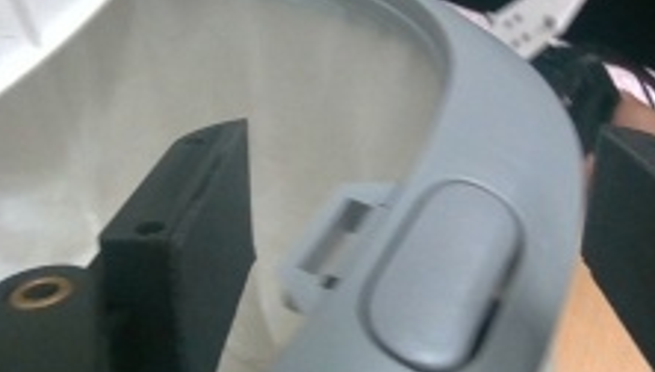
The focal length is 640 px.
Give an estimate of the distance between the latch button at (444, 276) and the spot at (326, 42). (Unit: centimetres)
11.5 cm
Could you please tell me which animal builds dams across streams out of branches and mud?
Beavers build dams out of branches and mud.
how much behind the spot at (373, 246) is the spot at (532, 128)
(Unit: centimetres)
2.3 cm
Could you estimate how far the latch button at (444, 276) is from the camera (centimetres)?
11.1 cm
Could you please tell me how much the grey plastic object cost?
Can't tell from the photo.
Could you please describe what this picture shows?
A close-up shows a curved grey plastic rim with a rounded, button-like part, between the black jaws of a gripper, with a pale interior to the left and a blurry background.
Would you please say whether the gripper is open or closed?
The gripper is open, with its black jaws apart.
